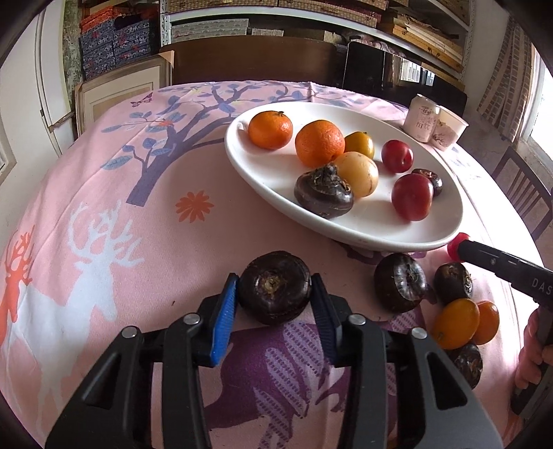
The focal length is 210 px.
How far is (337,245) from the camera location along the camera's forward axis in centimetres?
15.3

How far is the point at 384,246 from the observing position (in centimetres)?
10.9

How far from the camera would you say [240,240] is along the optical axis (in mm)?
148

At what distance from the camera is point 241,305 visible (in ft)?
0.366

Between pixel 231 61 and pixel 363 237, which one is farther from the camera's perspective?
pixel 231 61

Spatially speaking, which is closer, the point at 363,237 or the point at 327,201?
the point at 363,237

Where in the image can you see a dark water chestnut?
[272, 293]

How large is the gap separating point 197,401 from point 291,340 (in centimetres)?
7.6

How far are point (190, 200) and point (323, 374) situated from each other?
16.1 cm

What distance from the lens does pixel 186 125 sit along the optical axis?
0.261 meters

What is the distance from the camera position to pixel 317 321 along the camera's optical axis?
0.100 m

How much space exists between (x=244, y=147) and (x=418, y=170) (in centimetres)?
18.8

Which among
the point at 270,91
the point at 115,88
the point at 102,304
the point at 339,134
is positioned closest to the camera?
the point at 102,304

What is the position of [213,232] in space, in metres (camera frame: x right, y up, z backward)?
(-0.044, -0.004, -0.151)

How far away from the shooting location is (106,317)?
0.099 meters

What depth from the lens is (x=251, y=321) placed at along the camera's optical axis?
4.48 inches

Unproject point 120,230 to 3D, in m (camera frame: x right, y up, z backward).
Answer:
(-0.127, -0.003, -0.143)

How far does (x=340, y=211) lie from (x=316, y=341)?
0.289 ft

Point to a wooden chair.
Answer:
(525,193)

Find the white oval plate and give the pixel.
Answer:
(346, 228)
